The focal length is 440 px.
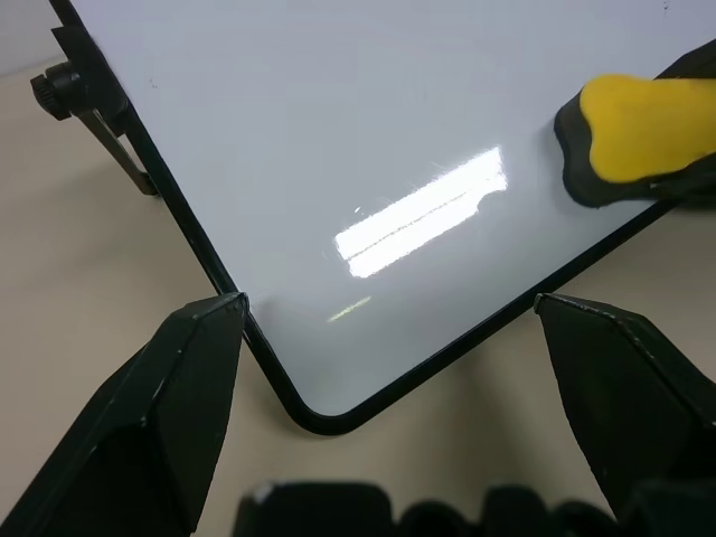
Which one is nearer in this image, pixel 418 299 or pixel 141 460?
pixel 141 460

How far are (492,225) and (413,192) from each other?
0.080 feet

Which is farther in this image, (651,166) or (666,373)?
(651,166)

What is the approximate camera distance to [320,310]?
115mm

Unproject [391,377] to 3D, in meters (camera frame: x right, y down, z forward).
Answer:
(0.008, 0.027, 0.112)

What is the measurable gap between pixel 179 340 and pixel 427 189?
0.266 ft

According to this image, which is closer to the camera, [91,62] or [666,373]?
[666,373]

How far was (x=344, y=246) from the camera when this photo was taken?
11.9 centimetres

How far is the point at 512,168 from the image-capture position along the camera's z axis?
131 mm

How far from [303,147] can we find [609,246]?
3.70 inches

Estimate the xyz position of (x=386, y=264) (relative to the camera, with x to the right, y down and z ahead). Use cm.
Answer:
(0.8, -0.2, 11.9)

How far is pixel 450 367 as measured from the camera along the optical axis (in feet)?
0.41

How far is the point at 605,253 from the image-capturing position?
12.8 centimetres

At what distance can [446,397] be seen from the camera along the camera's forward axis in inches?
4.75

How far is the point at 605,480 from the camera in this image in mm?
77

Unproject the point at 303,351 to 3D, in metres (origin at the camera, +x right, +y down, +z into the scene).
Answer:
(-0.014, 0.021, 0.112)

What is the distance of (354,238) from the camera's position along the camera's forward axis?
120 mm

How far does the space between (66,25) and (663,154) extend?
0.576 ft

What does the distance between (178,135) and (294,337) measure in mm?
65

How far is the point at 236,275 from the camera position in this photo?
0.377 feet

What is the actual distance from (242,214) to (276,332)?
0.110 ft
